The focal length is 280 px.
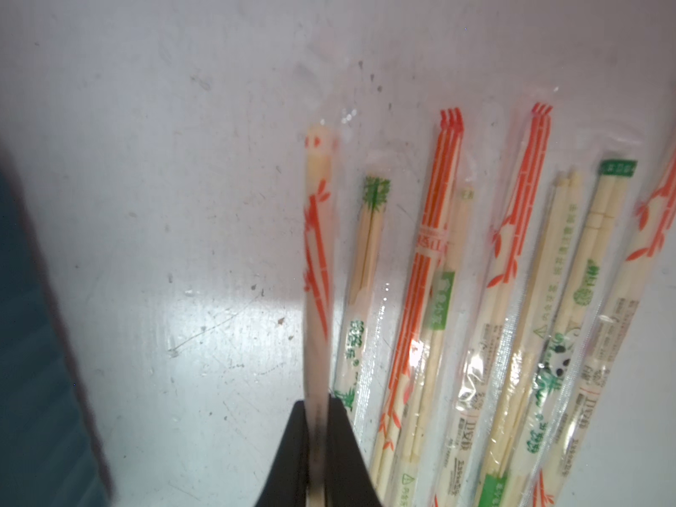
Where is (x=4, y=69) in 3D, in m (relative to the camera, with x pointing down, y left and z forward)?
(-0.063, 0.121, 0.096)

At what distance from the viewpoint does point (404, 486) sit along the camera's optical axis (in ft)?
0.528

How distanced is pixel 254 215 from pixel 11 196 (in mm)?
94

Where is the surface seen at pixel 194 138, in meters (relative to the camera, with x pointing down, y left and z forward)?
(-0.042, 0.057, 0.109)

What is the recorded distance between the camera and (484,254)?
0.133 m

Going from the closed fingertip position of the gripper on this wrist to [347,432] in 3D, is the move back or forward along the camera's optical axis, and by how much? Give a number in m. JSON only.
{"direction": "back", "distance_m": 0.018}

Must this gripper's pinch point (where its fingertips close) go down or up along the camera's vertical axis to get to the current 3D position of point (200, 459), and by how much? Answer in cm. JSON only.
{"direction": "down", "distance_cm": 5.0}

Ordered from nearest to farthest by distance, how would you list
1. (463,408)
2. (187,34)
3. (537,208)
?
1. (187,34)
2. (537,208)
3. (463,408)

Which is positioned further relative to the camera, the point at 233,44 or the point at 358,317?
the point at 358,317

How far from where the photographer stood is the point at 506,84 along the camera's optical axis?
0.117 metres

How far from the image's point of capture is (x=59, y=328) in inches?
4.75

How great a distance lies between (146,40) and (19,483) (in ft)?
0.502

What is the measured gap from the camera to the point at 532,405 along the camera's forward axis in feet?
0.503

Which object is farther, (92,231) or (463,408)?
(463,408)

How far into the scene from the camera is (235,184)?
4.51 inches

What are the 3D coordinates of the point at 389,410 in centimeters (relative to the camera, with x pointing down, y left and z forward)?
(7.5, -2.6, 14.8)

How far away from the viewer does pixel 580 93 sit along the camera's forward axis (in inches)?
4.73

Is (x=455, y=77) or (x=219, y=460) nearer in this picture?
(x=455, y=77)

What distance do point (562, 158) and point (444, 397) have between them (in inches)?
4.60

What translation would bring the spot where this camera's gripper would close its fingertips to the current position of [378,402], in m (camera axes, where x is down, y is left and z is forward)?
(0.021, -0.025, 0.053)

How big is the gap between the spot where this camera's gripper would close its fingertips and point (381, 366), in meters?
0.054

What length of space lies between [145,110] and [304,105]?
2.40 inches

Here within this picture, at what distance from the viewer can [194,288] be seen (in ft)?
0.405

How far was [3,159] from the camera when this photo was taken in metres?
0.102

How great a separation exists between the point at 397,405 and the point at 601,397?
11.0cm

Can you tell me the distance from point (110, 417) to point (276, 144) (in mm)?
148

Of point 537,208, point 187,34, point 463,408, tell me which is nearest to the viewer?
point 187,34
